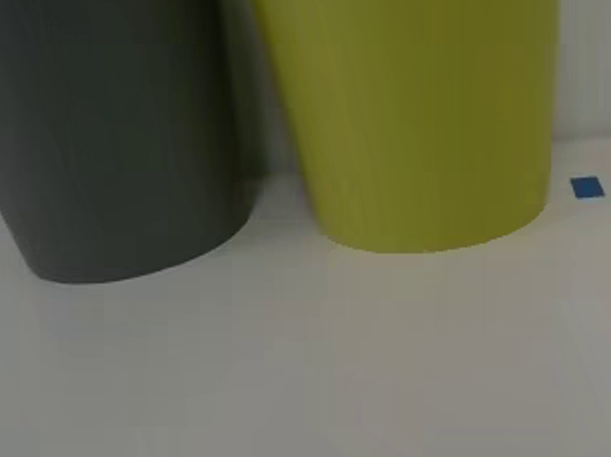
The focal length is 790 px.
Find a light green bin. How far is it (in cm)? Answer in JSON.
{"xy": [418, 30], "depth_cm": 39.9}
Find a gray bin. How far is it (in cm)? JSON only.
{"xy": [92, 82], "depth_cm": 42.7}
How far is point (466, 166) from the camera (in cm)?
44.4
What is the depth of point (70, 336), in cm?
43.5
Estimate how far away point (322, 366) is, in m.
0.38
